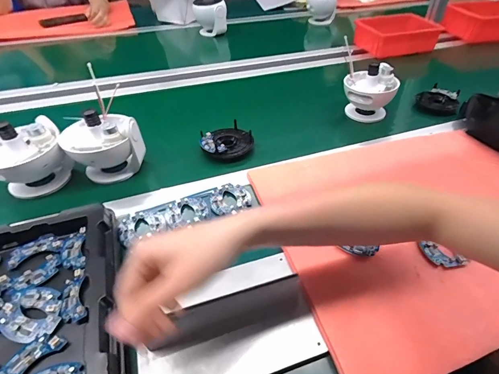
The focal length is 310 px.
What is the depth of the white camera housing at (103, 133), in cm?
53.1
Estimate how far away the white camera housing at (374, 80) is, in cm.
71.7
